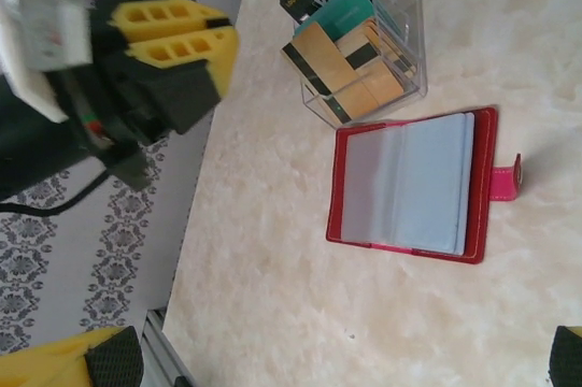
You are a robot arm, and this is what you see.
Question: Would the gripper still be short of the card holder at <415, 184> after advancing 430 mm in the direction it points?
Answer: nope

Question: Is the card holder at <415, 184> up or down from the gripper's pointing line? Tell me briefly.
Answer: Move the gripper down.

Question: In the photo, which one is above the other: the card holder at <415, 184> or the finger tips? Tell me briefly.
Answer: The card holder at <415, 184> appears above the finger tips in the photo.

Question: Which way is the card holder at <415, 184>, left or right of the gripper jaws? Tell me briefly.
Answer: Should be right.

